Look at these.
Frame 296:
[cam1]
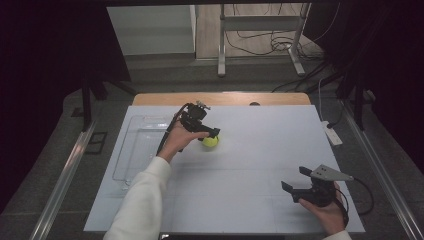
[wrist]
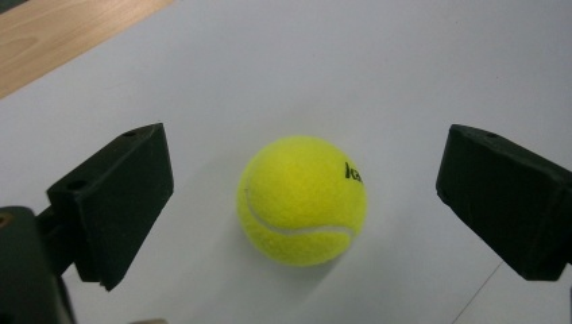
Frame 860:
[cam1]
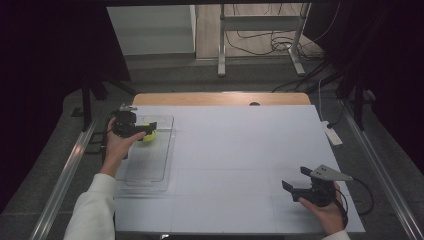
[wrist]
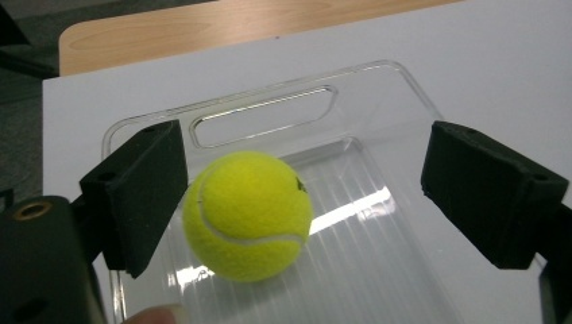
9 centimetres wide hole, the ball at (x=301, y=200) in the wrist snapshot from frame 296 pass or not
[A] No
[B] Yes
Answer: B
